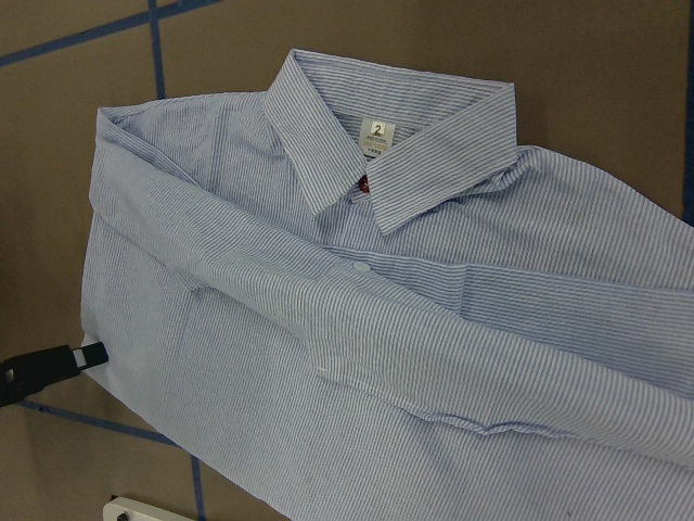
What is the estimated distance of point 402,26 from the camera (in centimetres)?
33.1

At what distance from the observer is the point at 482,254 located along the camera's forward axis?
1.064 feet

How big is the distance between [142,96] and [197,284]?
0.178m

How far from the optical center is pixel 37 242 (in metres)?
0.543

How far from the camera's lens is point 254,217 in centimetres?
37.5

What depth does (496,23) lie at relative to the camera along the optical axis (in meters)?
0.305

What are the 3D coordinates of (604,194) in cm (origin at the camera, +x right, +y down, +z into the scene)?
(14.5, -3.6, 28.5)

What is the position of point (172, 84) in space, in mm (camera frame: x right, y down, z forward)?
(-149, -149, 426)

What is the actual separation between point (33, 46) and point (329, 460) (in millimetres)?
490

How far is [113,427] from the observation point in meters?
0.527

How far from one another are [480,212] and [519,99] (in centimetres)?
7.2

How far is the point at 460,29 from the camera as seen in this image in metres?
0.315

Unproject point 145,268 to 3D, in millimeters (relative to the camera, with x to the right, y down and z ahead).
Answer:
(-183, 9, 453)

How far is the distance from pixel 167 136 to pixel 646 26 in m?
0.352

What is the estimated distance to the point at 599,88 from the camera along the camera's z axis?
0.285 meters

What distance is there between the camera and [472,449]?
320 millimetres

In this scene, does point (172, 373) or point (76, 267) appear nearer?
point (172, 373)

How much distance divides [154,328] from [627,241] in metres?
0.382

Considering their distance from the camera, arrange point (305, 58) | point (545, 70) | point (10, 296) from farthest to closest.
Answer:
point (10, 296)
point (305, 58)
point (545, 70)

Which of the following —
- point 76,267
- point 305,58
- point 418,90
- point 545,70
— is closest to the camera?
point 545,70

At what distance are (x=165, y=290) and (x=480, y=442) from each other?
0.953ft

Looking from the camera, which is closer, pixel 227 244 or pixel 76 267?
pixel 227 244
